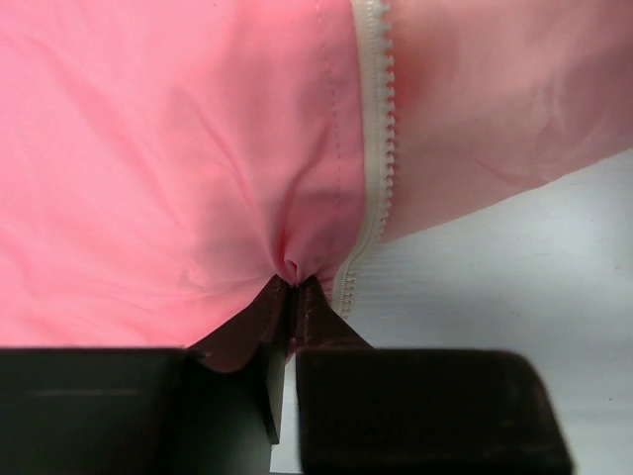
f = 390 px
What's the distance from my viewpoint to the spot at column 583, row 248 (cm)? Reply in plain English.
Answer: Measured from the camera, the spot at column 583, row 248 is 13.2 cm away.
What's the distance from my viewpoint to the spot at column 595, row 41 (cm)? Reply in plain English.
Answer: Measured from the camera, the spot at column 595, row 41 is 9.5 cm away.
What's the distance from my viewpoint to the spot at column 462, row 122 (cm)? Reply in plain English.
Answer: Measured from the camera, the spot at column 462, row 122 is 10.8 cm away.
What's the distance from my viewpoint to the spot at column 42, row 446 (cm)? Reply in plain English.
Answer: Measured from the camera, the spot at column 42, row 446 is 3.0 cm away.
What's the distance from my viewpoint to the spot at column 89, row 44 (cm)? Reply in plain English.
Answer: Measured from the camera, the spot at column 89, row 44 is 11.4 cm away.
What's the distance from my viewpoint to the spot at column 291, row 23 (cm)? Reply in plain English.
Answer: Measured from the camera, the spot at column 291, row 23 is 9.8 cm away.
